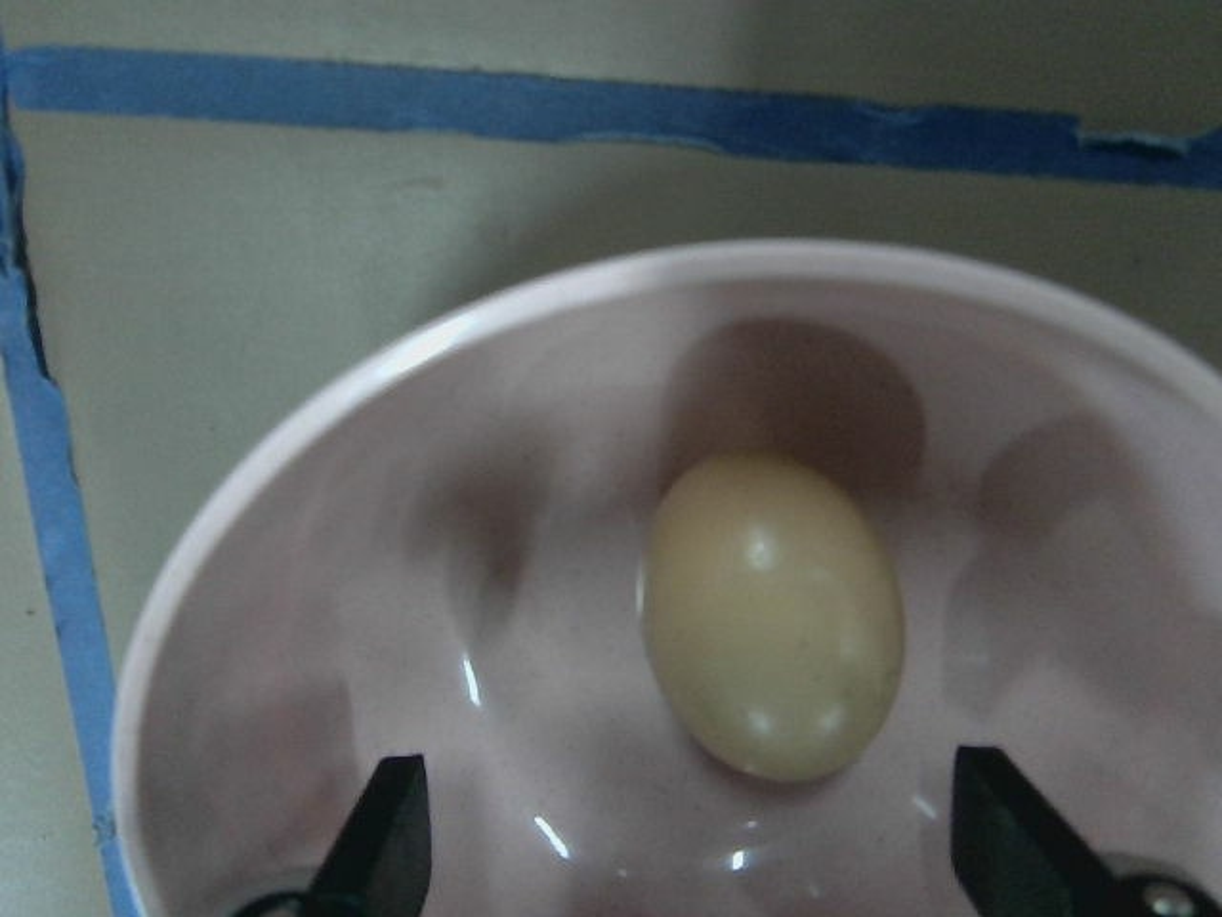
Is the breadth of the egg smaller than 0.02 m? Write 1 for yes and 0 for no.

0

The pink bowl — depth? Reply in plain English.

The depth at the pink bowl is 0.129 m.

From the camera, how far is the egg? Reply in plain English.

The distance from the camera to the egg is 0.135 m.

